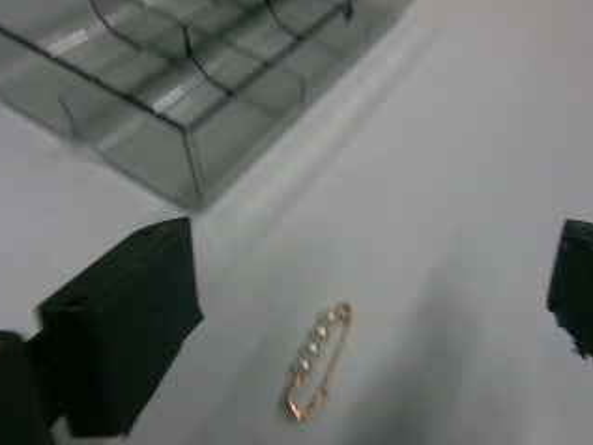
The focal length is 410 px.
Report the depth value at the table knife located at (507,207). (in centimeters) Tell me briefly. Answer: I don't see a table knife.
Point to a small gold safety pin, then give the depth in centimeters. Answer: (320,361), 12.4 cm
